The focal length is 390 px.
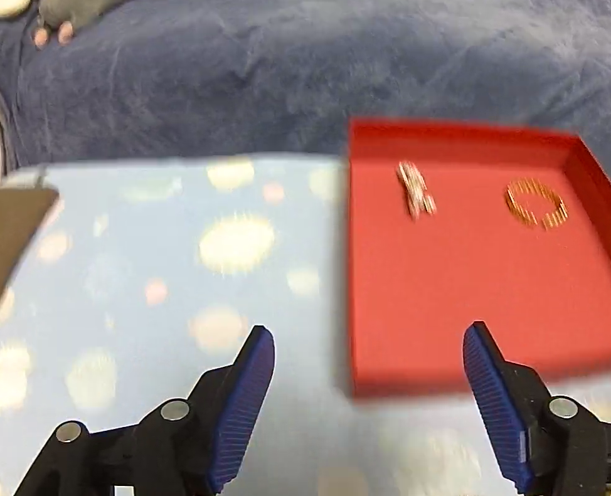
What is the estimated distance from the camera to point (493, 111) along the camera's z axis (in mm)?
678

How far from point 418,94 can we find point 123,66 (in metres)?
0.633

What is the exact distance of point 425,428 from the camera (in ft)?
0.690

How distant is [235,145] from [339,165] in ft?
1.653

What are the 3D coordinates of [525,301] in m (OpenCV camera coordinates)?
(0.165, 0.043, 0.259)

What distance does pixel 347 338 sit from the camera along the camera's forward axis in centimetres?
25.6

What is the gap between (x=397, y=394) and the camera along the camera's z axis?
0.209m

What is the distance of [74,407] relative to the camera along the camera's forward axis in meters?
0.228

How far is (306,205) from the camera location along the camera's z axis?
1.120 feet

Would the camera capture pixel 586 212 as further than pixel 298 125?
No

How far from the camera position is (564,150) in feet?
1.066

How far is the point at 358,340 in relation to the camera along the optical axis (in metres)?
0.254

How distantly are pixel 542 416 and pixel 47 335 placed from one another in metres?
0.334

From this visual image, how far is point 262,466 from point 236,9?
85.9 centimetres

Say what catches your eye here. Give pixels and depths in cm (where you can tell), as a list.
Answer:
- red tray (494, 285): 27.2 cm
- gold bangle (535, 204)
- pearl bracelet (414, 198)

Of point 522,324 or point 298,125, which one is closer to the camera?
point 522,324

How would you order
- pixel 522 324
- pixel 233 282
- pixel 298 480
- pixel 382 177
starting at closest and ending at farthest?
pixel 298 480 → pixel 522 324 → pixel 233 282 → pixel 382 177

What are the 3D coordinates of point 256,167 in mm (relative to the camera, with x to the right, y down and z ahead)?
(-50, -79, 379)
